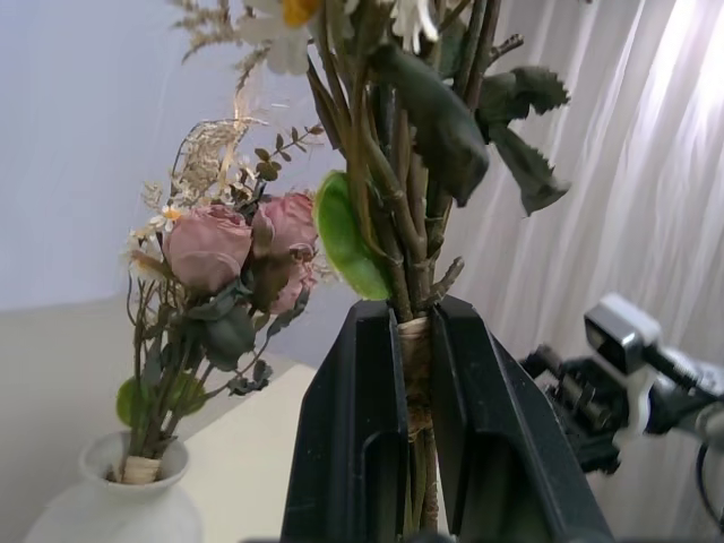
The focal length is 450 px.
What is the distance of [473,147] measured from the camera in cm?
7.5

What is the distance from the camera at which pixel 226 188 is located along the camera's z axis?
0.255 metres

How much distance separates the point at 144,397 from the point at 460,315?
0.200 m

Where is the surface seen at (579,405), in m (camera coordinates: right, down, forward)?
(0.158, 0.096, 0.321)

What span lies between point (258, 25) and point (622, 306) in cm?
30.9

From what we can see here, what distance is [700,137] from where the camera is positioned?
4.073ft

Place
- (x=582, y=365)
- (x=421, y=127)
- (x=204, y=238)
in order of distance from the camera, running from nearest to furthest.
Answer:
(x=421, y=127) < (x=204, y=238) < (x=582, y=365)

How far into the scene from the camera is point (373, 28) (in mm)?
74

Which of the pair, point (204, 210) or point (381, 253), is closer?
point (381, 253)

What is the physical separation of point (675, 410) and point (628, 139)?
4.050ft

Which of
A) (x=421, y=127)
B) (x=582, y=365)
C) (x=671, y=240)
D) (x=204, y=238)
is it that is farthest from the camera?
(x=671, y=240)

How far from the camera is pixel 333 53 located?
80 mm

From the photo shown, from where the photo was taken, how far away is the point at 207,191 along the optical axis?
10.02 inches

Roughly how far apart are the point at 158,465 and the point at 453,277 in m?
0.207

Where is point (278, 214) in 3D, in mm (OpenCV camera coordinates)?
(-41, -29, 220)

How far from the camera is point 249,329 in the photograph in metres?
0.231

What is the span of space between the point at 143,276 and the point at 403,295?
177mm

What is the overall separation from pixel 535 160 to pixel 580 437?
0.282 metres

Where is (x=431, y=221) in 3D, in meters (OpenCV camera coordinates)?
(0.013, -0.010, 0.086)

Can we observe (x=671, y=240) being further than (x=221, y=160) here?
Yes

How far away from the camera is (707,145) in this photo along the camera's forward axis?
4.059 ft

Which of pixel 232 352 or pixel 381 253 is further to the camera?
pixel 232 352

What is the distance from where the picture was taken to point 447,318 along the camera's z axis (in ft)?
0.276
